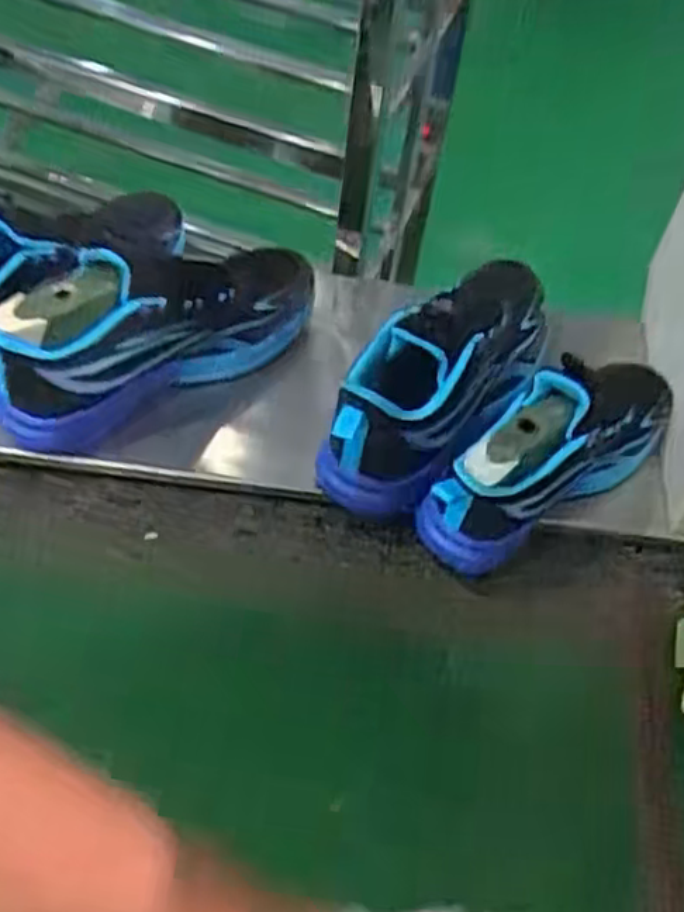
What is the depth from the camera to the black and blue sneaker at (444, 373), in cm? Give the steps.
Edges: (531, 268), (326, 497)
True size across the view ≈ 23.9 cm
Size in the image = √((531 - 326)² + (497 - 268)²) = 307 px
Focal length ≈ 950 px
Distance from the camera = focal length × true size / size in the image = 950 × 23.9 / 307 = 74.0 cm
